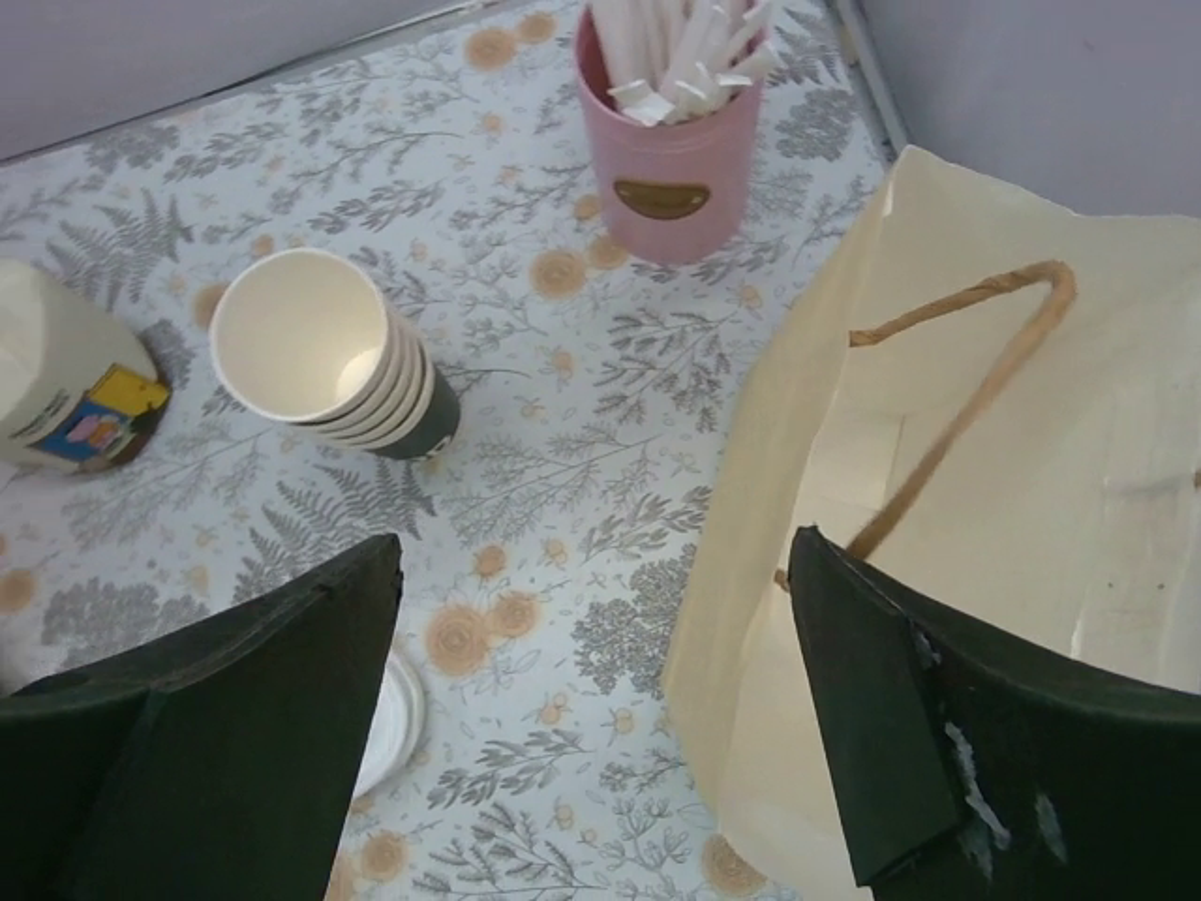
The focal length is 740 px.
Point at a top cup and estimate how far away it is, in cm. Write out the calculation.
Pixel: (297, 333)
Endpoints: (245, 406), (352, 265)
Size in the image = √((352 - 245)² + (406 - 265)²) = 177 px
Physical size ≈ 8.5 cm
Distance = focal length · physical size / size in the image = 740 · 8.5 / 177 = 35.5 cm
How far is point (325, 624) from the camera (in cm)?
10.8
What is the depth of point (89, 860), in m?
0.06
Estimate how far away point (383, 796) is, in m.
0.47
